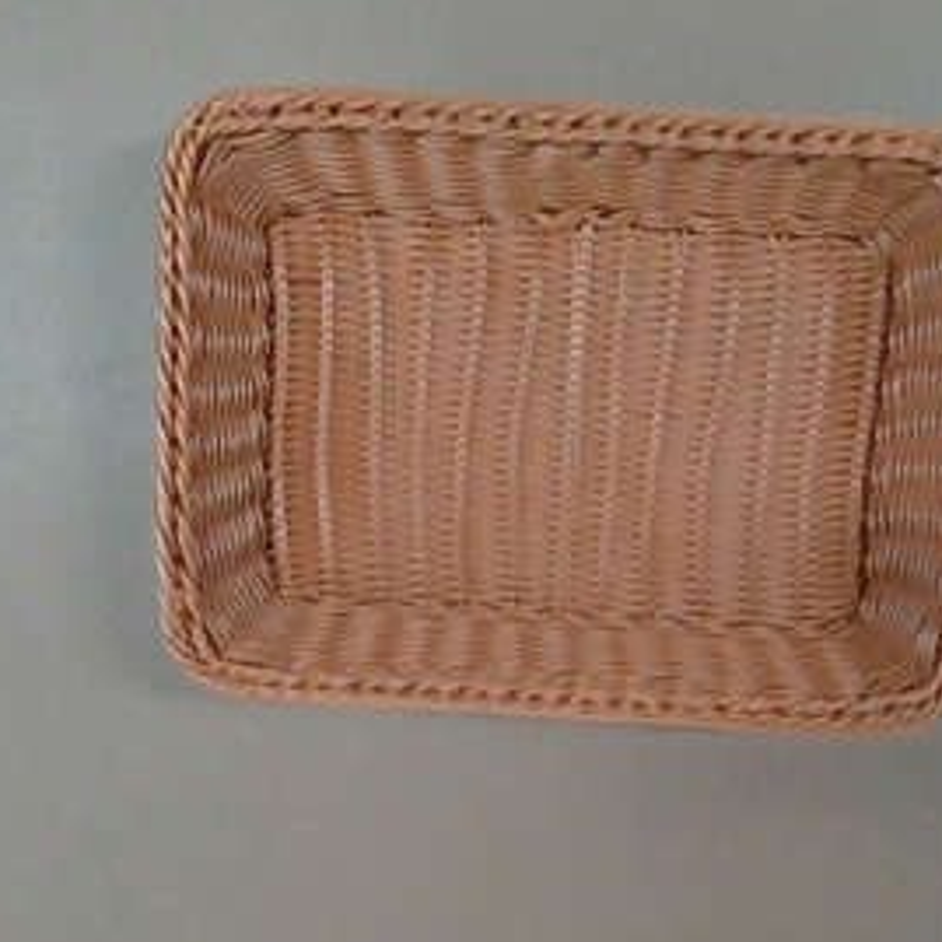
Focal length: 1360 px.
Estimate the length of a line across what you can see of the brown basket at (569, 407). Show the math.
Real size: about 24.3 cm
Opposite edges: (559, 714), (596, 109)
Size in the image = sqrt((596 - 559)^2 + (714 - 109)^2) = 606 px
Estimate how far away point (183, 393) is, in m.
0.553
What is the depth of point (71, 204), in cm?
59.5
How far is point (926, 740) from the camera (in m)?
0.635
